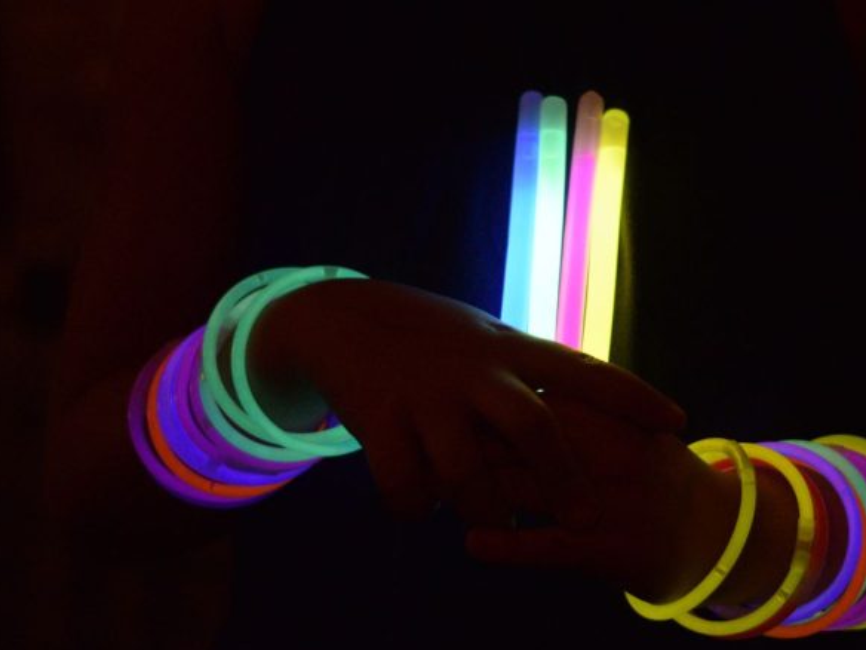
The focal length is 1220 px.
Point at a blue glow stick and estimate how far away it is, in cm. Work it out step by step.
Location: (549, 220)
Edges: (543, 336), (555, 97)
Size in pixels = √((555 - 543)² + (336 - 97)²) = 239 px
Actual size ≈ 8.1 cm
Distance from the camera = focal length × actual size / size in pixels = 1220 × 8.1 / 239 = 41.3 cm
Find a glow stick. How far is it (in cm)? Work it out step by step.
Location: (579, 218)
Edges: (565, 343), (590, 91)
Size in pixels = √((590 - 565)² + (343 - 91)²) = 253 px
Actual size ≈ 8.6 cm
Distance from the camera = focal length × actual size / size in pixels = 1220 × 8.6 / 253 = 41.5 cm
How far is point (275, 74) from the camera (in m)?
0.463
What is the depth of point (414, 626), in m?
0.437
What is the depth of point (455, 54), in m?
0.459
